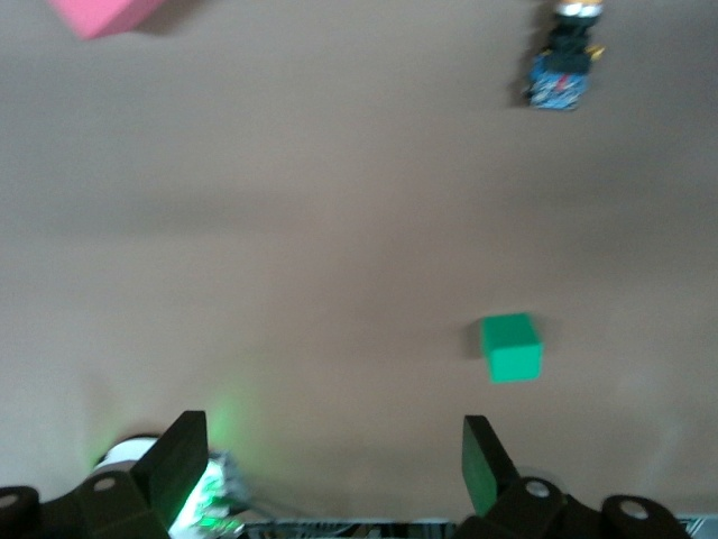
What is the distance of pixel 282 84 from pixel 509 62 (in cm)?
17.6

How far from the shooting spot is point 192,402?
0.560 metres

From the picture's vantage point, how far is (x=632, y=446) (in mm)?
600

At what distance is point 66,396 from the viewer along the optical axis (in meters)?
0.558

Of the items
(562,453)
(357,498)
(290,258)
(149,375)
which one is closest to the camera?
(290,258)

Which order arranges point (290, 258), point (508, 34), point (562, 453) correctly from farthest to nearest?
point (562, 453)
point (290, 258)
point (508, 34)

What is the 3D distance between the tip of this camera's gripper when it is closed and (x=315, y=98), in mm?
273

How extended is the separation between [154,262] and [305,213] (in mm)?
167

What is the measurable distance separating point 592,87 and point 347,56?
0.635ft

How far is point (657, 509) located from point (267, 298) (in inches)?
15.85

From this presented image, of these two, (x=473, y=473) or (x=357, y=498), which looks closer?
(x=473, y=473)

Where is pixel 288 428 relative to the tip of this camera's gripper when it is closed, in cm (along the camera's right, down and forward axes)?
(-8.9, 14.6, 42.4)

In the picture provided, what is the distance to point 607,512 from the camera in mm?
96

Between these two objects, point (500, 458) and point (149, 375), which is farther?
point (149, 375)

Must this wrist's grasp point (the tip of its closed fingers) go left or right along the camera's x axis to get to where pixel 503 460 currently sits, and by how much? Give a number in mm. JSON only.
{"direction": "right", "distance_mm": 49}

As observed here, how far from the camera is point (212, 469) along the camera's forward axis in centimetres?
62.0

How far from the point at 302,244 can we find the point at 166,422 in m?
0.351

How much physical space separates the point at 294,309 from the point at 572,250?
0.288 meters

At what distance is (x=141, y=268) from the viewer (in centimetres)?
44.2

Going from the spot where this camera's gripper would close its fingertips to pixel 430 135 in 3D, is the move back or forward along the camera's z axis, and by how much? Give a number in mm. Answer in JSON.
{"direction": "forward", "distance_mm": 196}

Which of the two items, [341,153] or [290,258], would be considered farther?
[290,258]

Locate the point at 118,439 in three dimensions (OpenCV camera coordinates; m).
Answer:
(-0.345, 0.234, 0.610)

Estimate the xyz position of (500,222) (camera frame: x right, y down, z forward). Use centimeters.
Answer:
(12.9, -4.8, 40.6)

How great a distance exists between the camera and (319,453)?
2.032 feet

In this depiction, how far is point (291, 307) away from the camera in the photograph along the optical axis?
0.468 metres

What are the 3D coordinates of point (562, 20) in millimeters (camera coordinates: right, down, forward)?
(136, -172, 292)

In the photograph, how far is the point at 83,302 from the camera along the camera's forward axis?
18.43 inches
